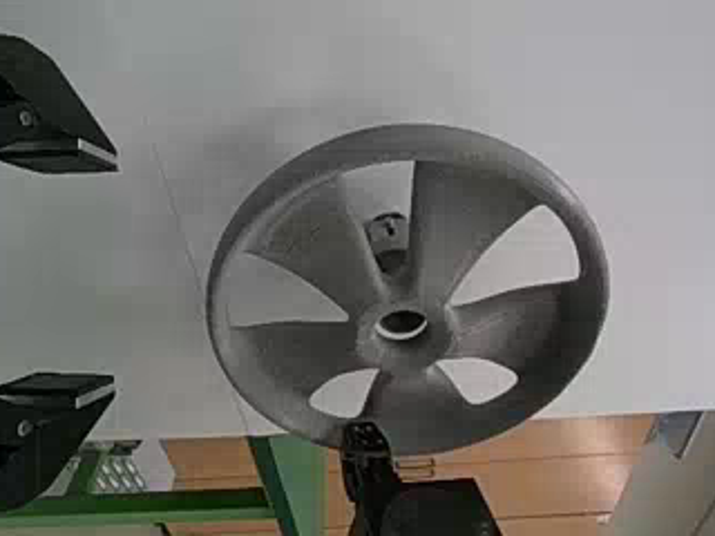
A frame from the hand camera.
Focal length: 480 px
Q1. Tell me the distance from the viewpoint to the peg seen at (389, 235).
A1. 0.420m.

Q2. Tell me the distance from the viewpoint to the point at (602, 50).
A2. 0.382m.

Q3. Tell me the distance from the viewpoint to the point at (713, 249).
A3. 0.491m.

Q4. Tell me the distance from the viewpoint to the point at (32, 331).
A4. 0.519m.

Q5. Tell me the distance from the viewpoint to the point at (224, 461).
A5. 1.528m.

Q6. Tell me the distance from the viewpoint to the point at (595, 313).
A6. 0.348m.

